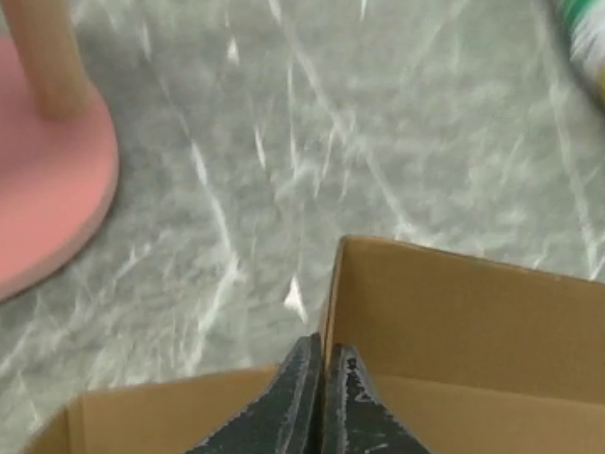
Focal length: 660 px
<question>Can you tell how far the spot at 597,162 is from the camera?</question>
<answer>46.4 centimetres, roughly.</answer>
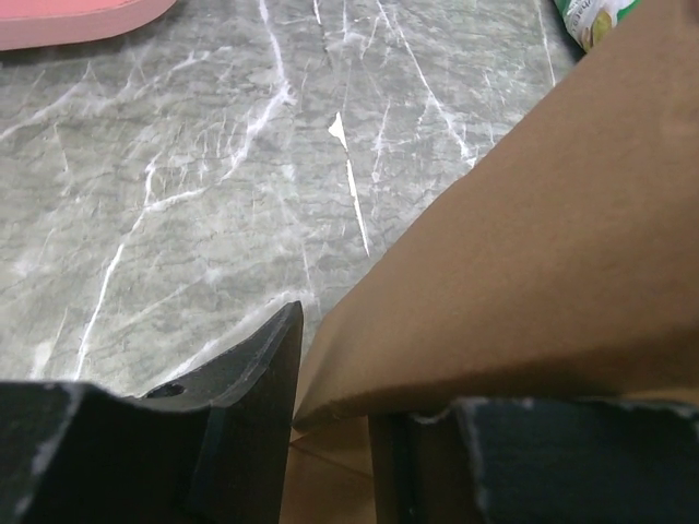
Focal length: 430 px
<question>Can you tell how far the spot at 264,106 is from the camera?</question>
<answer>25.3 centimetres, roughly.</answer>
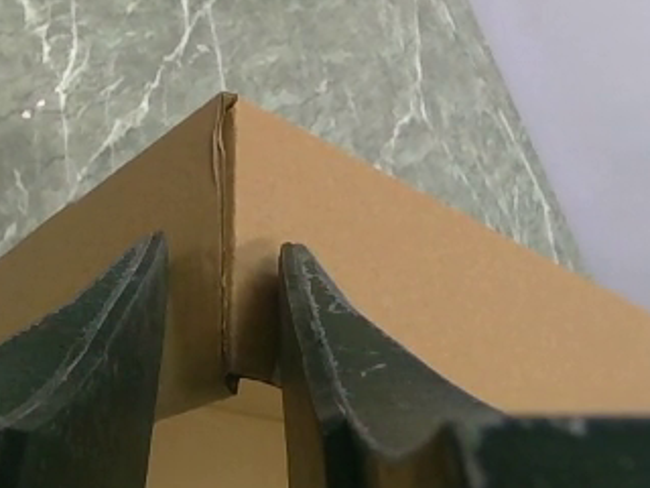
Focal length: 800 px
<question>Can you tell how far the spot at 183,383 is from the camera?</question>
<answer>14.4 centimetres, roughly.</answer>
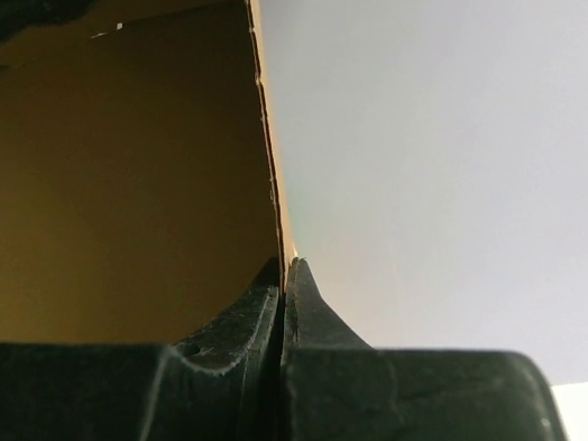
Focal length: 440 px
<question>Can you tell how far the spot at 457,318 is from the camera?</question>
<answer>73.0 centimetres, roughly.</answer>
